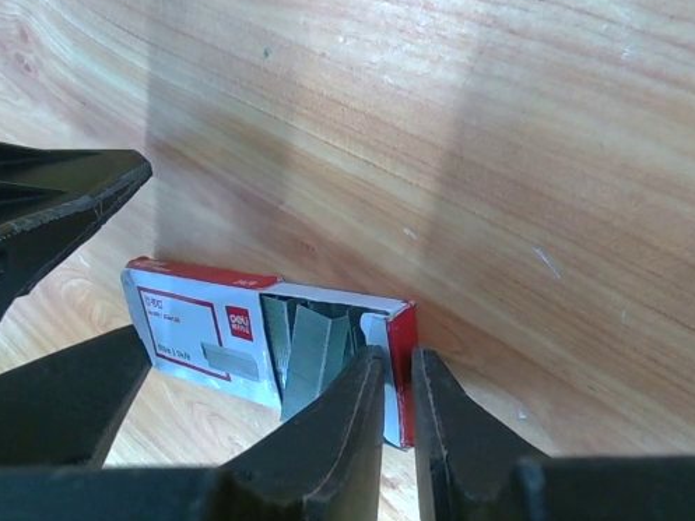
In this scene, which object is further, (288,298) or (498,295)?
(288,298)

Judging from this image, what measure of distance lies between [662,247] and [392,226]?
0.06 metres

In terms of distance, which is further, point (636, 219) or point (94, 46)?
point (94, 46)

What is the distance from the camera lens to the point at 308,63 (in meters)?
0.14

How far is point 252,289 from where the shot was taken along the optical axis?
0.17 meters

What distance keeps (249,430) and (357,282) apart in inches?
3.51

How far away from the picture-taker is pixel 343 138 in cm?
14.4

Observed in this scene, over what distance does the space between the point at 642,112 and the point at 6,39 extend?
22.8 centimetres

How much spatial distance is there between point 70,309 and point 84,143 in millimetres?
92

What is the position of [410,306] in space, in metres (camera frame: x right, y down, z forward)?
(0.016, 0.011, 0.145)

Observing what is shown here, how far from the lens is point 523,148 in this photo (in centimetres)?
11.5

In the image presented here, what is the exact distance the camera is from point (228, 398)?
0.714ft

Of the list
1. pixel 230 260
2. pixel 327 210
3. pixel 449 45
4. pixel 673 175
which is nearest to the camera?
pixel 673 175

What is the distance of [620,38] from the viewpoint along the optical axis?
0.321 ft

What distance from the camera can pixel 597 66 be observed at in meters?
0.10

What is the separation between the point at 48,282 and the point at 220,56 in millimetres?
174

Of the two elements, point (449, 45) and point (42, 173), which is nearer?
point (449, 45)

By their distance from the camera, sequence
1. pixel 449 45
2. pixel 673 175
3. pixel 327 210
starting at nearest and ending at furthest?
pixel 673 175, pixel 449 45, pixel 327 210

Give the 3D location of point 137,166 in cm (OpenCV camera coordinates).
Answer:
(-6.0, -2.7, 18.1)

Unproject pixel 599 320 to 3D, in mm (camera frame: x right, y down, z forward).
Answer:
(50, 12, 115)

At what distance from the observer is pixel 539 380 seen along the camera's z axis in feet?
0.42

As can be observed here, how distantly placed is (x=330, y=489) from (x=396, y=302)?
3.44 inches

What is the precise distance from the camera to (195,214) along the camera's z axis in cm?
19.4
